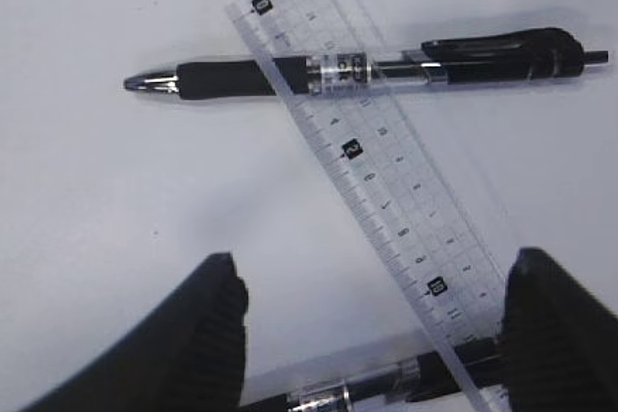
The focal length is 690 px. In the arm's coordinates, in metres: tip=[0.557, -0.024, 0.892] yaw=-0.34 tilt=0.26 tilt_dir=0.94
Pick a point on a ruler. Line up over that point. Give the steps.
Ruler: pixel (308, 10)
Spot straight below the gripper: (343, 156)
Error right in the image ≈ -0.009 m
Error up in the image ≈ 0.043 m
Image right, in the arm's axes = (cos(yaw), sin(yaw)) = (cos(-0.34), sin(-0.34)) = (0.943, -0.333)
Image up, in the arm's axes = (-sin(yaw), cos(yaw)) = (0.333, 0.943)
Move = error right × image right + error up × image up = -0.009 × (0.943, -0.333) + 0.043 × (0.333, 0.943) = (0.006, 0.044) m
Goal = tip + move = (0.557, -0.024) + (0.006, 0.044) = (0.563, 0.020) m
Distance to move = √(0.006² + 0.044²) = 0.044 m
Lined up before moving (within 0.02 m)? 0.044 ≥ 0.02, so no
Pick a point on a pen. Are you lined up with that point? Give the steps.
Pen: pixel (539, 52)
Spot straight below the gripper: (343, 156)
Error right in the image ≈ 0.062 m
Error up in the image ≈ 0.031 m
Image right, in the arm's axes = (cos(yaw), sin(yaw)) = (cos(-0.34), sin(-0.34)) = (0.943, -0.333)
Image up, in the arm's axes = (-sin(yaw), cos(yaw)) = (0.333, 0.943)
Move = error right × image right + error up × image up = 0.062 × (0.943, -0.333) + 0.031 × (0.333, 0.943) = (0.069, 0.009) m
Goal = tip + move = (0.557, -0.024) + (0.069, 0.009) = (0.626, -0.015) m
Distance to move = √(0.069² + 0.009²) = 0.070 m
Lined up (within 0.02 m)? 0.070 ≥ 0.02, so no
